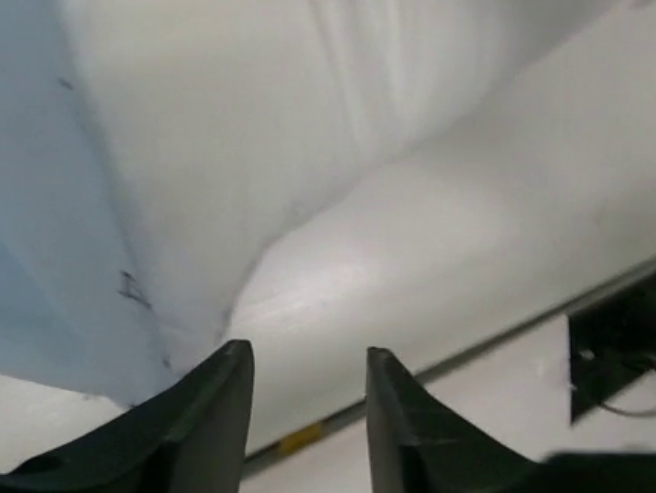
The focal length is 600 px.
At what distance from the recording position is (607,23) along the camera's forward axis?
1.792ft

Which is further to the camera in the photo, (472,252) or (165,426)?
(472,252)

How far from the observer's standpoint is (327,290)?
429 mm

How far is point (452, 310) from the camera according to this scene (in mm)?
495

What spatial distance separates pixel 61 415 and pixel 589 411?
1.681 ft

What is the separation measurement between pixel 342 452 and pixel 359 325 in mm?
100

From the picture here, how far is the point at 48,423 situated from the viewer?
1.118ft

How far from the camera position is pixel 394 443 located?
8.8 cm

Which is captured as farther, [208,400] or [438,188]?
[438,188]

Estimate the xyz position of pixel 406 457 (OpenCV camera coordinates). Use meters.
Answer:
(0.011, 0.028, 0.078)

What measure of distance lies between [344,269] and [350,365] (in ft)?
0.245

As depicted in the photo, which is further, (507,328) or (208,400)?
(507,328)

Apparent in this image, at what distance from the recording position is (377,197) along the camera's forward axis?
441 millimetres

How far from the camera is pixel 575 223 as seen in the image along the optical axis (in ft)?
1.846

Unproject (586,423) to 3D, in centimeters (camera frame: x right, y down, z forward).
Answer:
(27.2, 18.6, 61.4)

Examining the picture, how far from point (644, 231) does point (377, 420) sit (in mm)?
604

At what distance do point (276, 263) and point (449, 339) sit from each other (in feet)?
0.582

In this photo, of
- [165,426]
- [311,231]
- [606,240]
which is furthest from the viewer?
[606,240]

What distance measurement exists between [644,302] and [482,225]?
23.2 cm

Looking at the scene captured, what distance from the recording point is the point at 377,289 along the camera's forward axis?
45.2 centimetres

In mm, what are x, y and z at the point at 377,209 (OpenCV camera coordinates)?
(36, -26, 442)

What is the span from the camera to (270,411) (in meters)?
0.418

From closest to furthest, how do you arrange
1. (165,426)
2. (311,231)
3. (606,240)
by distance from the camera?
(165,426)
(311,231)
(606,240)
